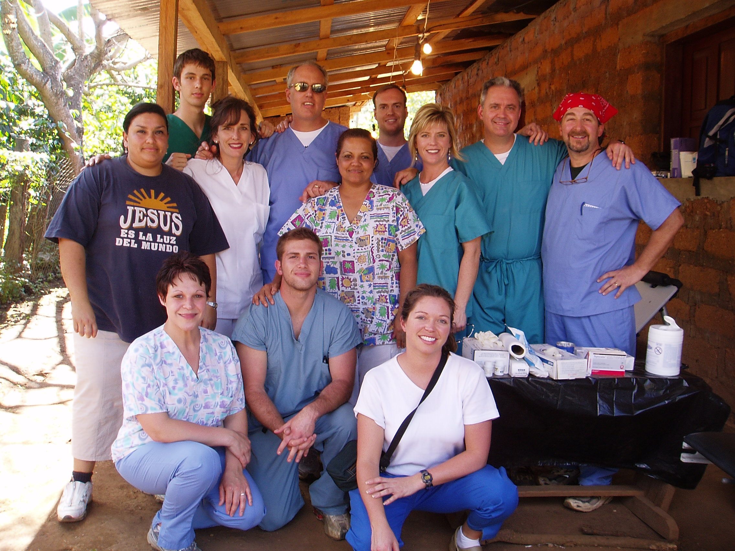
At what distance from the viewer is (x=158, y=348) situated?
2.27 m

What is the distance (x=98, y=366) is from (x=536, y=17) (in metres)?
5.16

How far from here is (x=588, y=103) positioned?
105 inches

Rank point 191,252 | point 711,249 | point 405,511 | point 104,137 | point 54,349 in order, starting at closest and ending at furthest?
point 405,511
point 191,252
point 711,249
point 54,349
point 104,137

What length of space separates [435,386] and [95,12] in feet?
34.6

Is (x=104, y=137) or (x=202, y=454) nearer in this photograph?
(x=202, y=454)

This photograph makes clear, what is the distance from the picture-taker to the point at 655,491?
2.55m

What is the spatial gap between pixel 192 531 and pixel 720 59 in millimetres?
3899

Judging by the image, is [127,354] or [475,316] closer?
[127,354]

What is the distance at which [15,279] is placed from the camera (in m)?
6.78

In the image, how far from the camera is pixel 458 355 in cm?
234

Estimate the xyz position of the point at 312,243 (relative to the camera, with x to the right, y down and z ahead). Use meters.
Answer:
(-0.23, -0.13, 2.54)

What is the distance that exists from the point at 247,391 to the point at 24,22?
7956 millimetres

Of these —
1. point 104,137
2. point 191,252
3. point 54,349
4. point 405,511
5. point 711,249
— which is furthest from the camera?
point 104,137

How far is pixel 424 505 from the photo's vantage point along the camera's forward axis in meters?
2.24

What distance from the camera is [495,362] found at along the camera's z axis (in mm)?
2439

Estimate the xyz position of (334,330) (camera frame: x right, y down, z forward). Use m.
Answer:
(-0.15, 0.24, 2.62)

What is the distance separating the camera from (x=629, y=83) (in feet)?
13.9

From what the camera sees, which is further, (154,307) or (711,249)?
(711,249)

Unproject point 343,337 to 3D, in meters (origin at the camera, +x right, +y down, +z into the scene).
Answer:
(-0.11, 0.27, 2.62)

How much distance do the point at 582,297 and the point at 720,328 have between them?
1.38 metres

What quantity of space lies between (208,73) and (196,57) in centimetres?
9

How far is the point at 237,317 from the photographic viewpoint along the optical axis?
2.87m
